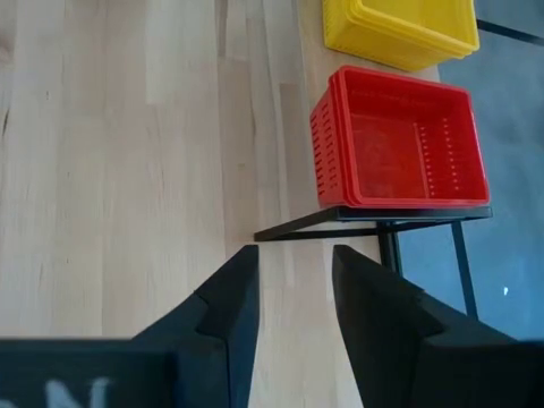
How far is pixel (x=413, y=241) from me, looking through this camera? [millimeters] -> The camera is 1711 millimeters from pixel (x=413, y=241).
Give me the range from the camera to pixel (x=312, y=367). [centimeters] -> Somewhere near 46.9 centimeters.
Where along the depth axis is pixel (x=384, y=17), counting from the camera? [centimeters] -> Looks like 34.3 centimeters.
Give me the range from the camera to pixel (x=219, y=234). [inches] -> Roughly 17.7 inches.
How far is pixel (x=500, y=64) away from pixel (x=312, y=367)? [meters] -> I get 2.529 meters.
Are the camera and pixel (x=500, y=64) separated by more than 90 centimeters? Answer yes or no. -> yes
